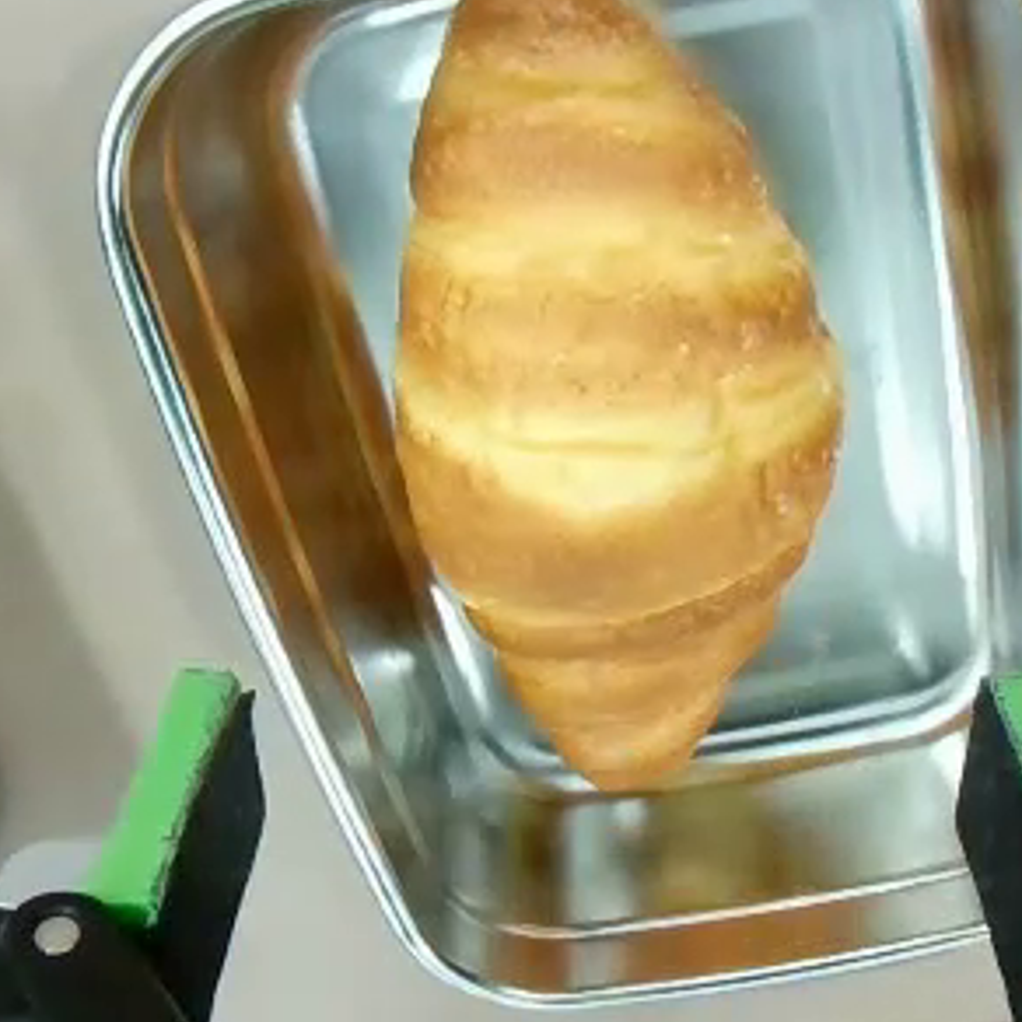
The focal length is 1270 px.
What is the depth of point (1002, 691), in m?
0.126
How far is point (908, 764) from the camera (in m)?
0.233
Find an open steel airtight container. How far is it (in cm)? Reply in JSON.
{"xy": [957, 183], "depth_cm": 19.7}
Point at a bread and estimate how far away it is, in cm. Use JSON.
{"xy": [617, 386], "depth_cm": 16.9}
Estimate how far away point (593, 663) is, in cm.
19.1
